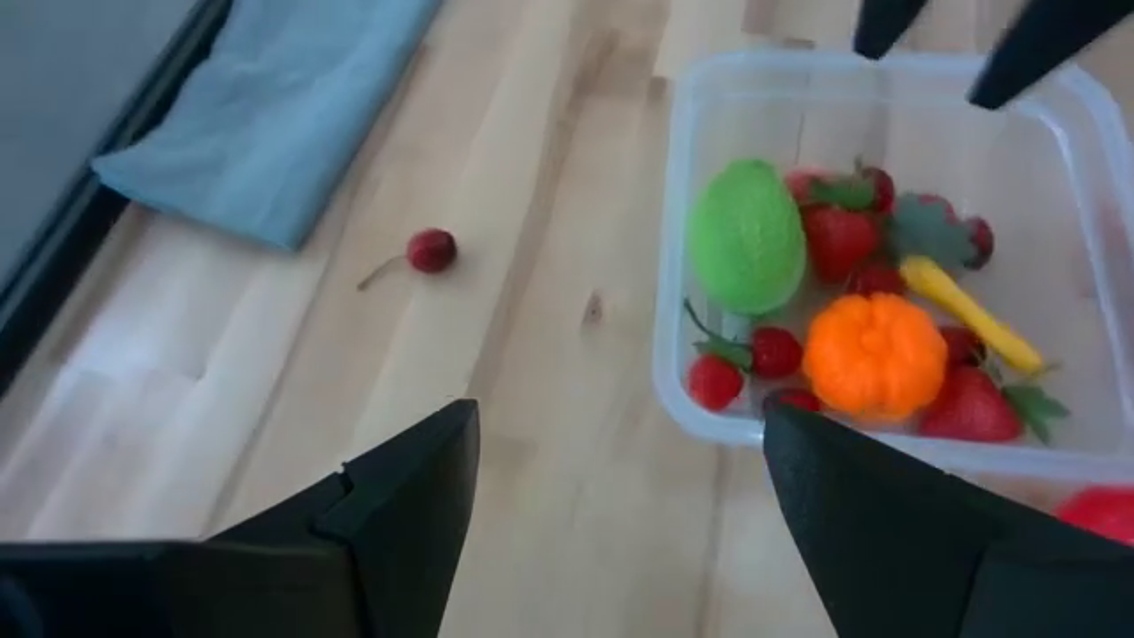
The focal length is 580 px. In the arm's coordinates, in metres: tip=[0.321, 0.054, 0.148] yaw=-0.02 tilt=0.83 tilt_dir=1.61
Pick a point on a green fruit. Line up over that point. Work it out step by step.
Green fruit: pixel (745, 234)
Going straight down, the gripper lands at: (623, 533)
Offset right in the picture ≈ 0.055 m
Offset up in the picture ≈ 0.107 m
Picture right, in the arm's axes = (cos(yaw), sin(yaw)) = (cos(-0.02), sin(-0.02)) = (1.000, -0.020)
Picture up, in the arm's axes = (-sin(yaw), cos(yaw)) = (0.020, 1.000)
Move = offset right × picture right + offset up × picture up = 0.055 × (1.000, -0.020) + 0.107 × (0.020, 1.000) = (0.057, 0.106) m
Target = tip + move = (0.321, 0.054) + (0.057, 0.106) = (0.378, 0.160) m
Distance to move = √(0.057² + 0.106²) = 0.120 m
Lined up to begin with (within 0.02 m)? 0.120 ≥ 0.02, so no
